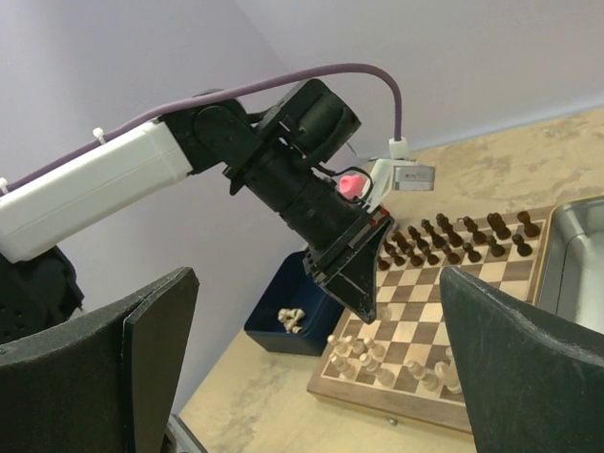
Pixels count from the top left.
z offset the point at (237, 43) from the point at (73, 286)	50.0 centimetres
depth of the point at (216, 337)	86.4 centimetres
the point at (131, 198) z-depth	35.4 centimetres
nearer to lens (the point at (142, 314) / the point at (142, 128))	The point at (142, 314)
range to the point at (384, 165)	39.9 centimetres
